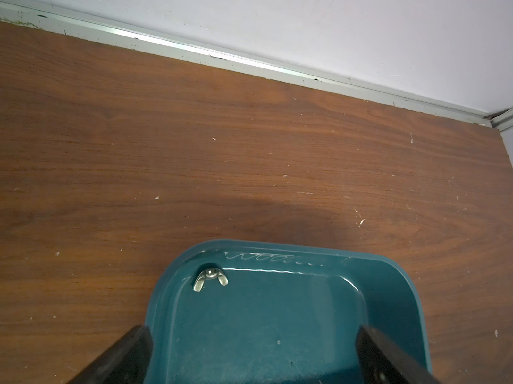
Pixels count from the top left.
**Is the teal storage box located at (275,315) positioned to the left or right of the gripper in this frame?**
right

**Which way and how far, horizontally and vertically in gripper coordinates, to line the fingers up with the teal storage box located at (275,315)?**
right 2.5 centimeters, down 10.8 centimeters

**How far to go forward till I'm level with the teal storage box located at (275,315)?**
9.3 centimeters

